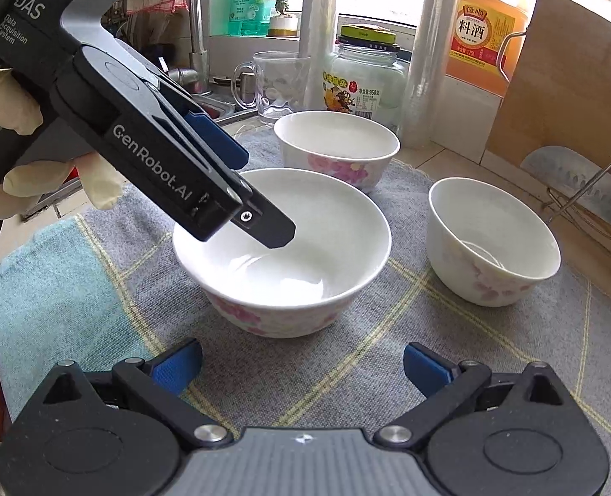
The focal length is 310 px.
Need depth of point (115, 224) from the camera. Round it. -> Somewhere near 23 cm.
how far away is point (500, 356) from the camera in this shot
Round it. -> Approximately 16 cm.
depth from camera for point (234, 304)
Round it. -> Roughly 12 cm from the viewpoint.
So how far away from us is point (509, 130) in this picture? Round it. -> About 27 cm.
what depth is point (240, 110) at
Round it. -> 46 cm.
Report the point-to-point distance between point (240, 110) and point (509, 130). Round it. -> Roughly 38 cm in a straight line.
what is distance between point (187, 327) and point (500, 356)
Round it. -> Somewhere around 19 cm.
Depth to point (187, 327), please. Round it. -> Looks like 16 cm.
